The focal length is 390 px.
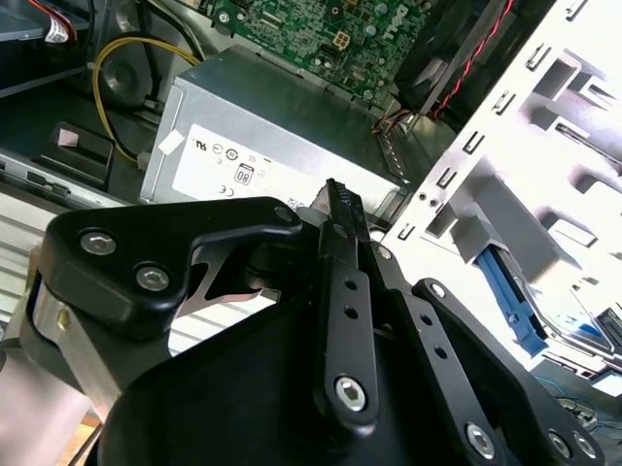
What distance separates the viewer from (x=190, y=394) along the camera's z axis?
59 millimetres

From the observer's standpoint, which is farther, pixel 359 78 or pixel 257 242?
pixel 359 78

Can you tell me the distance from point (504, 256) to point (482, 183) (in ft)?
0.243

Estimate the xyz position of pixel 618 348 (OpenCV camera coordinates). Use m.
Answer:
(0.261, 0.100, 0.322)

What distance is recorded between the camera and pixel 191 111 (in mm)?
200

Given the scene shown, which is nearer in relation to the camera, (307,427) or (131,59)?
(307,427)

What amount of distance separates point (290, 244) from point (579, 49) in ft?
1.113

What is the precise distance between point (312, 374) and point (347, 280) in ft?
0.105

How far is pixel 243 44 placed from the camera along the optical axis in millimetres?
316

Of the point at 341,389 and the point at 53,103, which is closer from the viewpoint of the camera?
the point at 341,389

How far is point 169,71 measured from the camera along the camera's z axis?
0.331m

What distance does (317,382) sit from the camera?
0.063 metres

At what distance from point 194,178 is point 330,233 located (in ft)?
0.426

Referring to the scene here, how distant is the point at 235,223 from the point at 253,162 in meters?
0.120

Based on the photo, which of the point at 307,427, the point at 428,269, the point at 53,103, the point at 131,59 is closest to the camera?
the point at 307,427

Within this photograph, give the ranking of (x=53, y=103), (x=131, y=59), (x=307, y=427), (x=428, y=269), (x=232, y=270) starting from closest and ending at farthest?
(x=307, y=427), (x=232, y=270), (x=53, y=103), (x=131, y=59), (x=428, y=269)

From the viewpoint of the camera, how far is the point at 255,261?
0.360 ft

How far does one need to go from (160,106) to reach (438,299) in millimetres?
322

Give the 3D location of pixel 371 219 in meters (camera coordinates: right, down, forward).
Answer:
(0.036, -0.006, 0.223)

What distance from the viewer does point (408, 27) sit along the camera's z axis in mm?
298

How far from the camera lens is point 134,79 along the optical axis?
33.6 centimetres

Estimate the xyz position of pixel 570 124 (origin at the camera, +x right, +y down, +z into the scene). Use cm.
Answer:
(22.0, -9.0, 32.2)

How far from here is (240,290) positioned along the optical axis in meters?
0.112
